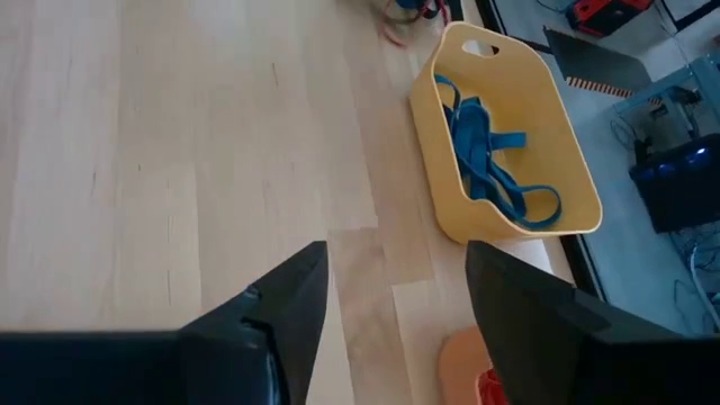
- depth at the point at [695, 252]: 242.0 cm
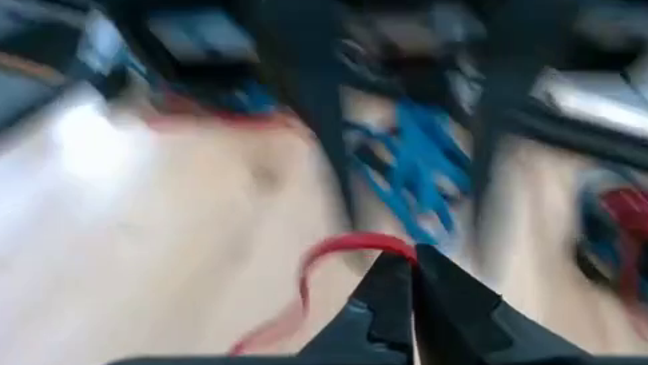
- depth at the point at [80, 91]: 47.1 cm
